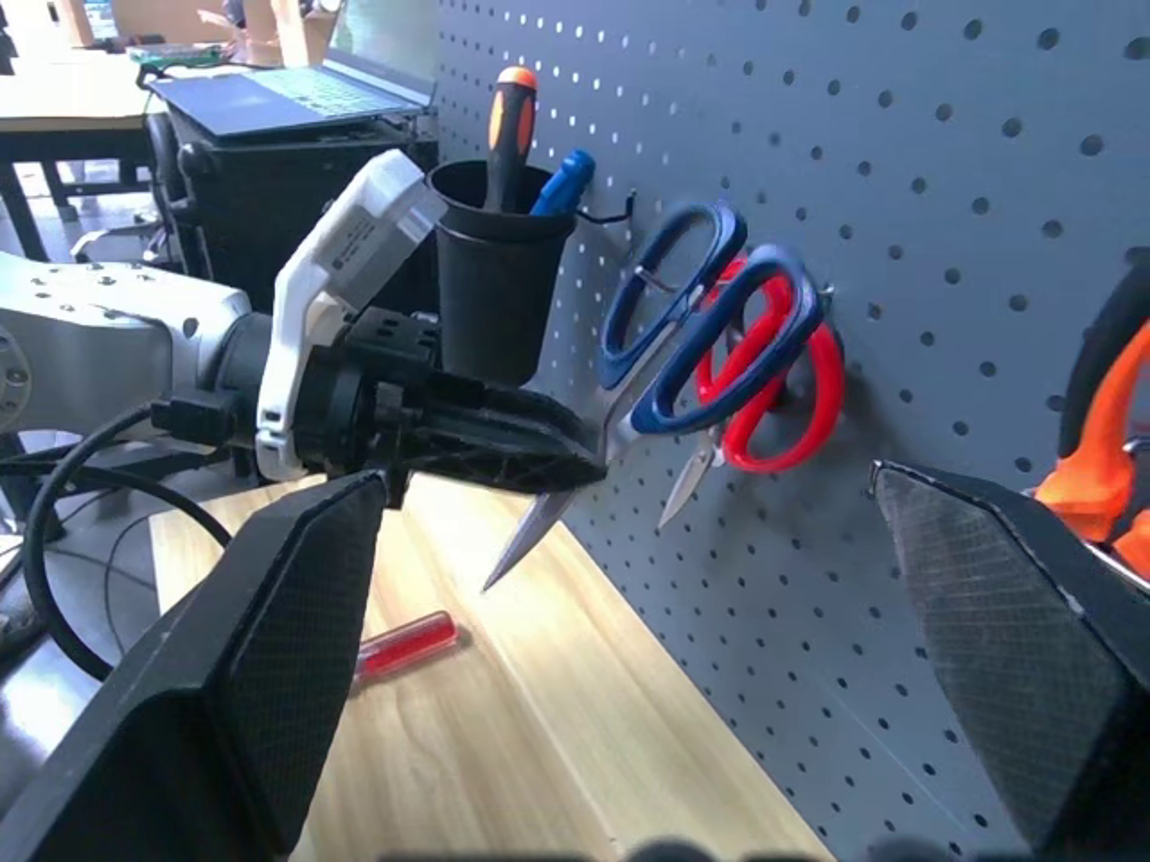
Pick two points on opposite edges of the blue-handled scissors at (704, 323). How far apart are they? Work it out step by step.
Physical size ~ 10.5 cm
Endpoints: (604, 461), (760, 248)
Size in pixels = sqrt((760 - 604)**2 + (461 - 248)**2) = 264 px
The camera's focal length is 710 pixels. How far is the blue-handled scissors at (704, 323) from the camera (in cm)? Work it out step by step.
Depth = focal length * physical size / size in pixels = 710 * 10.5 / 264 = 28.2 cm
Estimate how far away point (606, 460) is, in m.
0.262
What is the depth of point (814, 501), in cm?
31.4
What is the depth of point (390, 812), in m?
0.366
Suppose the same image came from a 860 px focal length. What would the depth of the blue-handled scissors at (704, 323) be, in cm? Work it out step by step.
Depth = focal length * physical size / size in pixels = 860 * 10.5 / 264 = 34.2 cm
